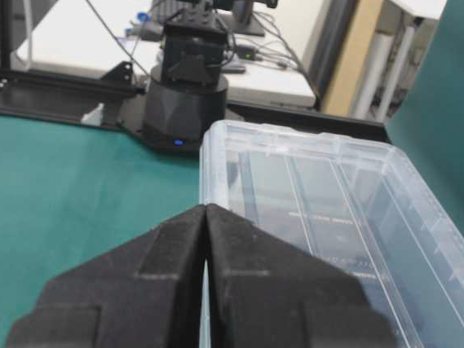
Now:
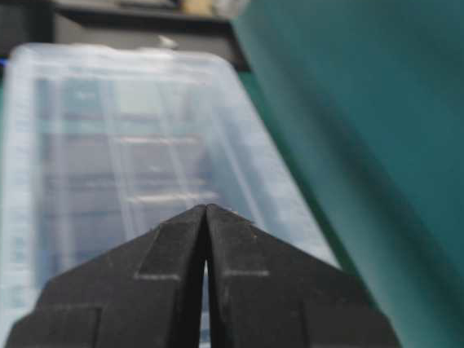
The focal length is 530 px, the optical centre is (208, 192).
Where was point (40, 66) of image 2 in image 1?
[231, 140]
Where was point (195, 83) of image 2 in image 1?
[371, 169]
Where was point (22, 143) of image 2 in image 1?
[219, 201]
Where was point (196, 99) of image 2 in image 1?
[371, 185]
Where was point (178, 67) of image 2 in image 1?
[355, 152]
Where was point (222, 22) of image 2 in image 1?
[378, 126]
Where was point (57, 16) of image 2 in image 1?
[225, 110]
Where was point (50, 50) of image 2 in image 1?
[242, 128]
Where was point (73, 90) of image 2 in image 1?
[257, 164]
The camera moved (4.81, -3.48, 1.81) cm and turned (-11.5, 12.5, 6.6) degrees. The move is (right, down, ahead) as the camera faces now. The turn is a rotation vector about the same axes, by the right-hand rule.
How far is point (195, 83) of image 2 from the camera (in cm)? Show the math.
Match in image 1: (371, 169)
Lens distortion: small
Corrected for the turn = (371, 169) rotated by (11.5, -12.5, -6.6) degrees = (244, 51)
Disparity in x = 244 - 195 = 49 px
Pixels from centre = 244 - 208 = 36 px
Depth = (focal length * move right - pixels from centre * move ahead) / disparity = (530 * 4.81 - 36 * 1.81) / 49 = (2549.3 - 65.16) / 49 = 2484.14 / 49 = 50.7 cm
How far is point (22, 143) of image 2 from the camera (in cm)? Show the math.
Match in image 1: (219, 201)
Lens distortion: small
Corrected for the turn = (219, 201) rotated by (11.5, -12.5, -6.6) degrees = (96, 98)
Disparity in x = 96 - 22 = 74 px
Pixels from centre = 96 - 208 = -112 px
Depth = (focal length * move right - pixels from centre * move ahead) / disparity = (530 * 4.81 - (-112) * 1.81) / 74 = (2549.3 - (-202.72)) / 74 = 2752.02 / 74 = 37.2 cm
